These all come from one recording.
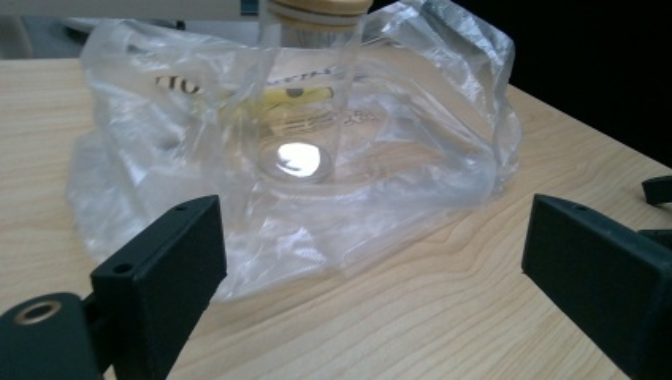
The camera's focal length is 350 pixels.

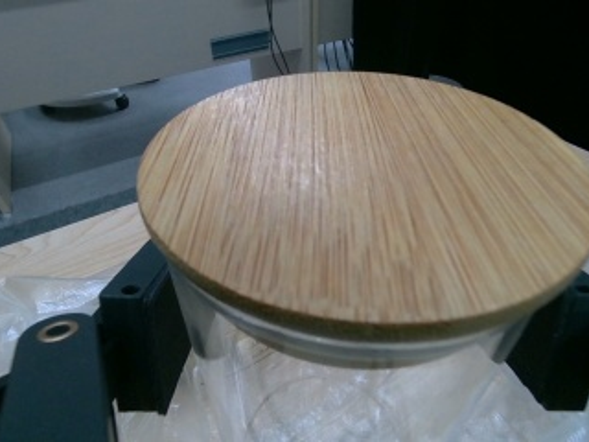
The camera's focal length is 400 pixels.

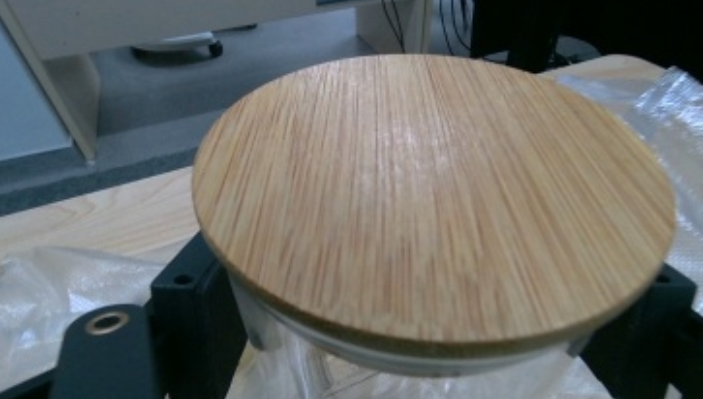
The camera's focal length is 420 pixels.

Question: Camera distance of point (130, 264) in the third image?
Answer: Point (130, 264) in the third image sits about 14.6 cm away.

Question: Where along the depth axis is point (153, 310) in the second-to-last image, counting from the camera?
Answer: Depth: 7.1 cm.

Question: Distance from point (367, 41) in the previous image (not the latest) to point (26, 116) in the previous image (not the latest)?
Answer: Roughly 157.3 cm.

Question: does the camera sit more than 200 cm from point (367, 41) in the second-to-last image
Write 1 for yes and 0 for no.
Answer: 0

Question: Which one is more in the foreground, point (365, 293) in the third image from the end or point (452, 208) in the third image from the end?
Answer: Should be point (365, 293) in the third image from the end.

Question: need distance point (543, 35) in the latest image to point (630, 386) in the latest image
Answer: About 144.7 cm.

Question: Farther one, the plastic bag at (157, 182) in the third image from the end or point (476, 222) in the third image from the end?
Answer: Probably point (476, 222) in the third image from the end.

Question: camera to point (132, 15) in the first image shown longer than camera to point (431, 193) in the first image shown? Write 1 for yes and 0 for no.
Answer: 1

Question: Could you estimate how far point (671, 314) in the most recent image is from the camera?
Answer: I'd estimate 7.0 cm.

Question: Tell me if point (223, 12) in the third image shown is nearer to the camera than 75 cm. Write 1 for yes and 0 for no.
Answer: 0

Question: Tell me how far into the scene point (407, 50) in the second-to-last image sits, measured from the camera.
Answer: About 125.6 cm from the camera.

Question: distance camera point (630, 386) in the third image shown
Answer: Maybe 7.4 cm.

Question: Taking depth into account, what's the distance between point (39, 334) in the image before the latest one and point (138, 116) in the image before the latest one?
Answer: Around 191.8 cm.

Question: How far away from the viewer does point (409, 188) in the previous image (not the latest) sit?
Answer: 6.4 cm.

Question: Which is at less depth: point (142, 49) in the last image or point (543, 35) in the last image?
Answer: Point (543, 35) in the last image sits closer.

